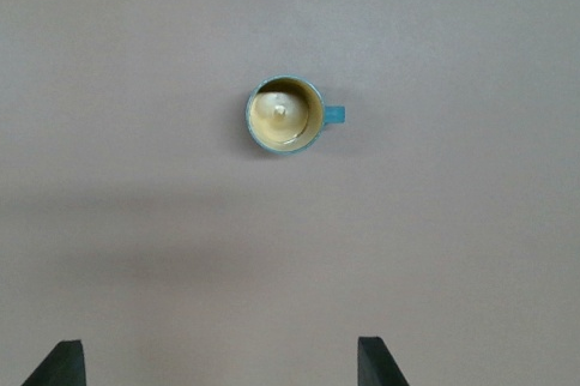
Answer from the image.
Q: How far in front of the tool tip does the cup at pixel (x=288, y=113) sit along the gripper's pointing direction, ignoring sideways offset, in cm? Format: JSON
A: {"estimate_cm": 42.1}
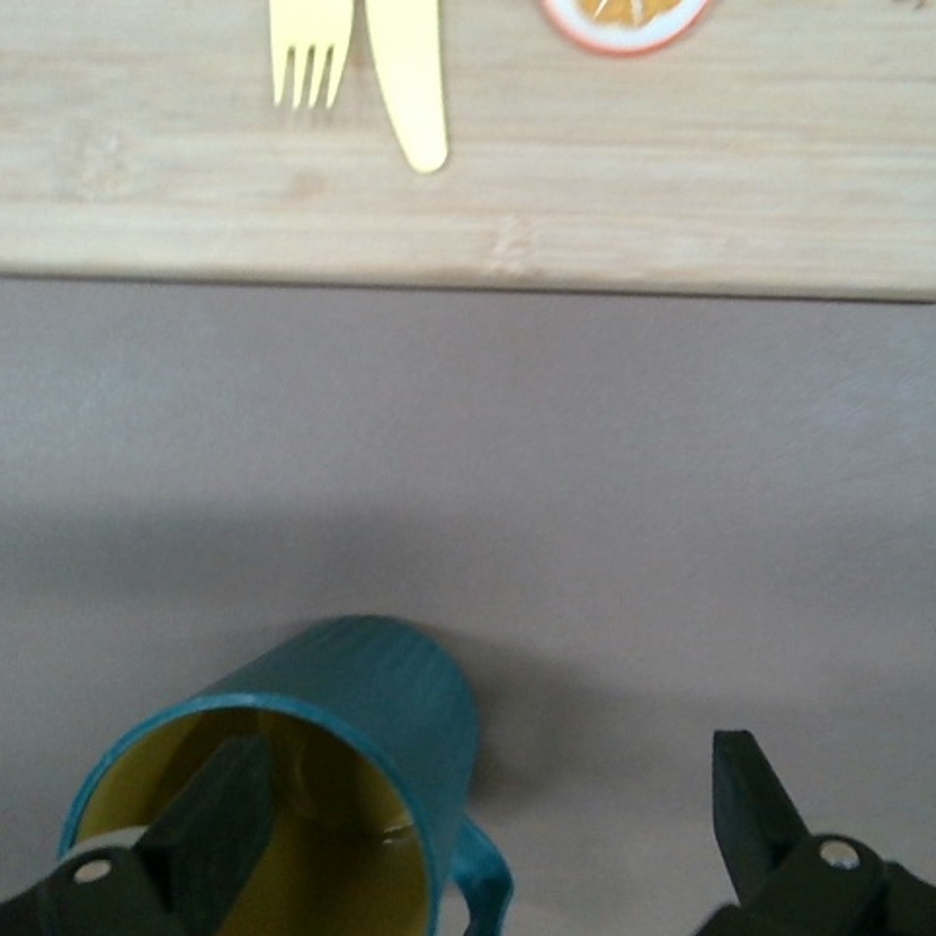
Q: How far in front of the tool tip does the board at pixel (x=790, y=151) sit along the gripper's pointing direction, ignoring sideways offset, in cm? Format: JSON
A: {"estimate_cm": 8.1}
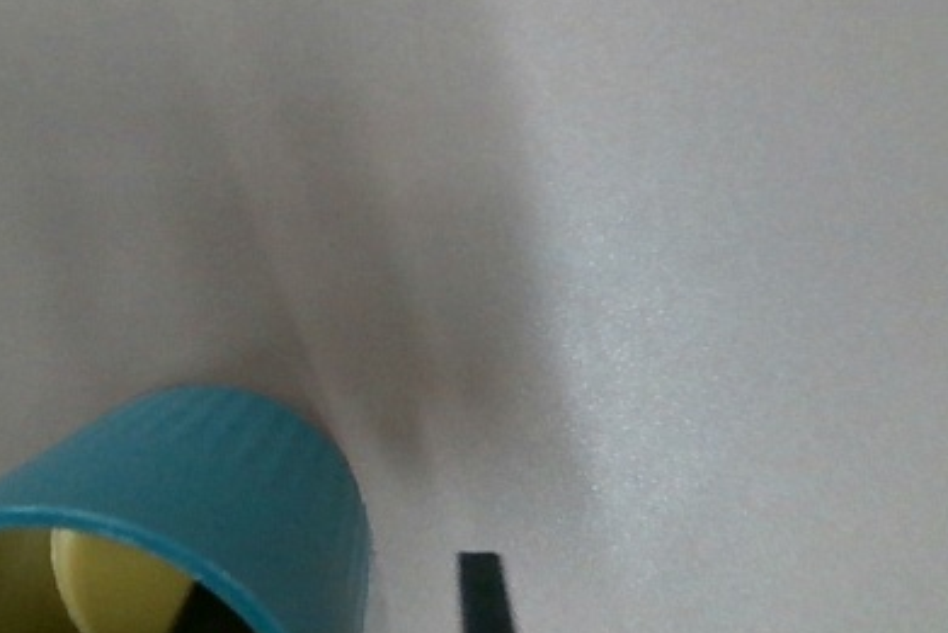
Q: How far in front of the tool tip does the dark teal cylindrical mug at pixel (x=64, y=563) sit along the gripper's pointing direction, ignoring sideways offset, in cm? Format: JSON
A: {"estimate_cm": 4.4}
